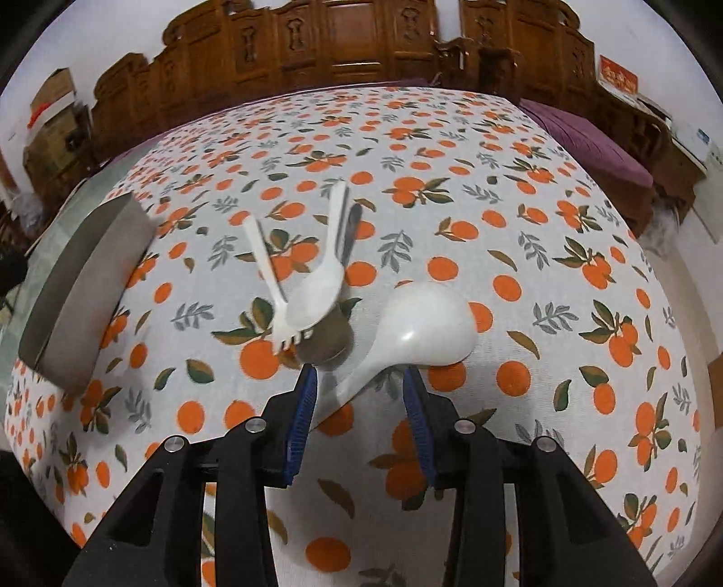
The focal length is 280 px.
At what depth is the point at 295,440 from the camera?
0.256 feet

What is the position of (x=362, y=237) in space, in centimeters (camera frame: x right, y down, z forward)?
(0.2, -4.9, 19.7)

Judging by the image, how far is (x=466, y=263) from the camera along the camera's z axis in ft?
0.58

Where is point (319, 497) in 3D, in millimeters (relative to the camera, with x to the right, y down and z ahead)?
(-19, 91, 108)

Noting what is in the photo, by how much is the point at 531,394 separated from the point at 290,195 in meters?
0.24

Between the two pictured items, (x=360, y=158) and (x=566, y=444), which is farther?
(x=360, y=158)

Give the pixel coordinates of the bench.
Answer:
[584,143]

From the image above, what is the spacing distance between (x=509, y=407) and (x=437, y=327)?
59 millimetres

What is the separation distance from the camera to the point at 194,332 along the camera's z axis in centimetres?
16.5

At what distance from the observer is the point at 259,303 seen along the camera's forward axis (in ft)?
0.57

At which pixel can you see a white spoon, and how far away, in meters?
(316,289), 0.161 meters

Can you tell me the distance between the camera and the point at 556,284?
0.530ft

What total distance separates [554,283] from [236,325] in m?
0.22

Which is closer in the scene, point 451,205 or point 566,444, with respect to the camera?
point 566,444

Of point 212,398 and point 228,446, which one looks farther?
point 212,398

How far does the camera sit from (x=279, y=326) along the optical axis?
0.516ft

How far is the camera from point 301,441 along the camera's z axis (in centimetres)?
8.4

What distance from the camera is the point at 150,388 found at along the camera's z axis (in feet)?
0.47

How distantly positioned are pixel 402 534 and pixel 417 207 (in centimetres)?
21.9
